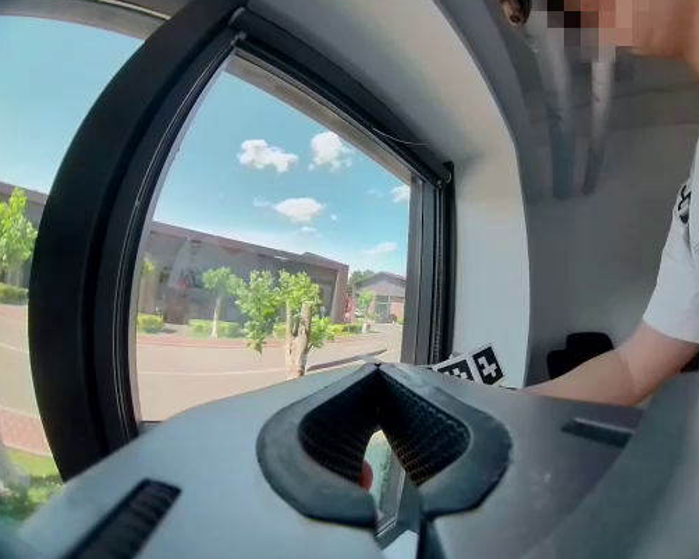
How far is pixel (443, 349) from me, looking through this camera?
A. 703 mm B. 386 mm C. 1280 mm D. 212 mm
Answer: A.
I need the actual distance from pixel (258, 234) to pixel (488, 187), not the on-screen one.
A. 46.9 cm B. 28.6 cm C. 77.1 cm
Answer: C.
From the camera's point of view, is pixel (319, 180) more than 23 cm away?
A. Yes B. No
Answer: A.
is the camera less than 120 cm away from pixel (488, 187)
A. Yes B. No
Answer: A.
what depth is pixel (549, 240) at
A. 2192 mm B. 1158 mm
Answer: B.
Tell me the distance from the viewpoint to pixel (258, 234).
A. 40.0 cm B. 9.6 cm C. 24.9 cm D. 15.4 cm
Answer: A.
